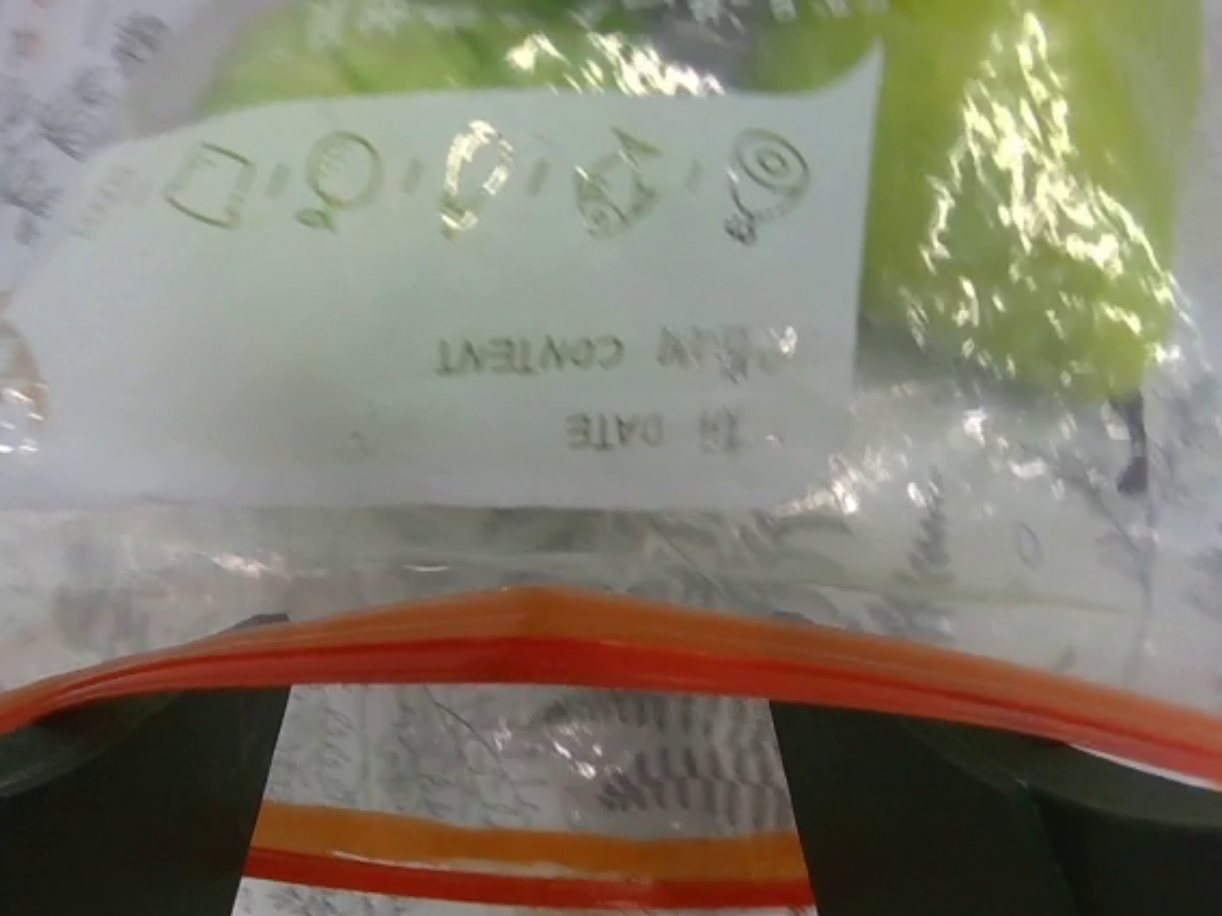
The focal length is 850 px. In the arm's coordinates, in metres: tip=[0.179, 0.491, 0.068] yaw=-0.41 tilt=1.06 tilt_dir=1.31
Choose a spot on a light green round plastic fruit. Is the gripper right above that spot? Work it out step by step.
Light green round plastic fruit: pixel (1033, 117)
Where the gripper would land: (575, 643)
Gap right in the image ≈ 0.097 m
Gap up in the image ≈ 0.102 m
Image right, in the arm's axes = (cos(yaw), sin(yaw)) = (cos(-0.41), sin(-0.41)) = (0.917, -0.399)
Image up, in the arm's axes = (-sin(yaw), cos(yaw)) = (0.399, 0.917)
Move = gap right × image right + gap up × image up = 0.097 × (0.917, -0.399) + 0.102 × (0.399, 0.917) = (0.130, 0.055) m
New position = tip + move = (0.179, 0.491) + (0.130, 0.055) = (0.309, 0.546) m
Length of the move = √(0.130² + 0.055²) = 0.141 m
Lined up (within 0.02 m)? 0.141 ≥ 0.02, so no
